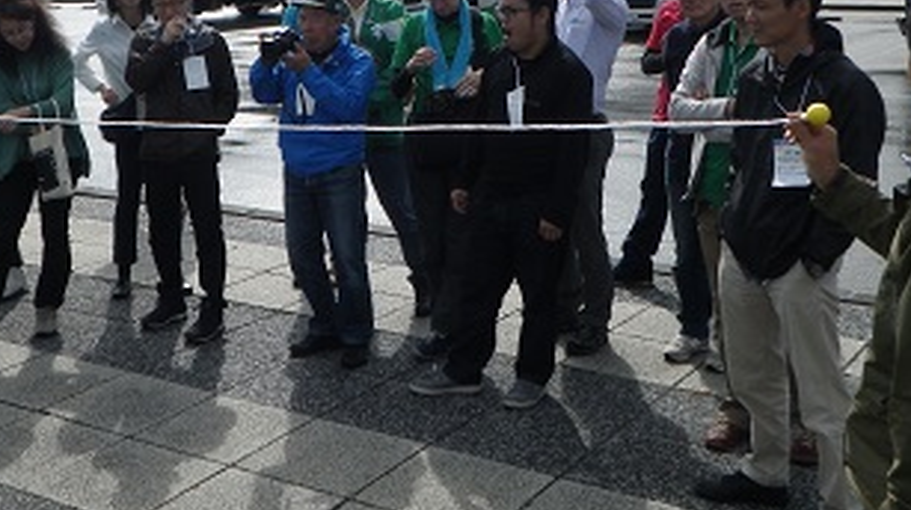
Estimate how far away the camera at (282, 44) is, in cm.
513.0
